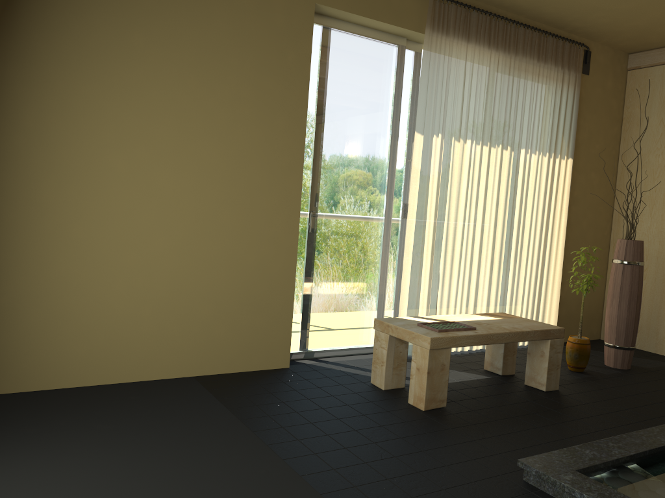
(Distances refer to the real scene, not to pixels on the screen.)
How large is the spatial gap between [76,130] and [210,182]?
75cm

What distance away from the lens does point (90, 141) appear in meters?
2.98

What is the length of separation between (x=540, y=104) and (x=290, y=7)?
2279mm

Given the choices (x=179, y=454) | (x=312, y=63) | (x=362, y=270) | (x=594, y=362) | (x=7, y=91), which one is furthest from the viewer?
(x=594, y=362)

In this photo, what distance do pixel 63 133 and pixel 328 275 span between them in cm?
189

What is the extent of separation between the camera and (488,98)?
172 inches

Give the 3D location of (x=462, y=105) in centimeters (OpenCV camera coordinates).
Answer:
(95, -99, 422)

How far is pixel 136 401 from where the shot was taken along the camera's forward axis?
9.57ft

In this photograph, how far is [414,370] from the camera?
3.16 m

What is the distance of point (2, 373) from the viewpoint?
287 centimetres

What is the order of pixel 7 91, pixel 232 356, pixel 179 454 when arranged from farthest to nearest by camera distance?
pixel 232 356 → pixel 7 91 → pixel 179 454

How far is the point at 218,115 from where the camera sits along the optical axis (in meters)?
3.33

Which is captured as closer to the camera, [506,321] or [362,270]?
[506,321]

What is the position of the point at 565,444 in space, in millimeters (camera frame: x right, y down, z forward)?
(1120, 981, 2761)

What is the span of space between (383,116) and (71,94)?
6.83 feet

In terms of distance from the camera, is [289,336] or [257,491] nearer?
[257,491]

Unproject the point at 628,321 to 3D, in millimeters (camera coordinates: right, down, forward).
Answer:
(2201, 609, 4284)

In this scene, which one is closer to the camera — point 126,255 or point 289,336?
point 126,255

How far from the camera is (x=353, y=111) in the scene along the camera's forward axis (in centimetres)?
400

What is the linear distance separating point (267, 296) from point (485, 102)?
224cm

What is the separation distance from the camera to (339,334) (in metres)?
4.10

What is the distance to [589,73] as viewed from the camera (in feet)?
16.5

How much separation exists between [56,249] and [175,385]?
97 centimetres
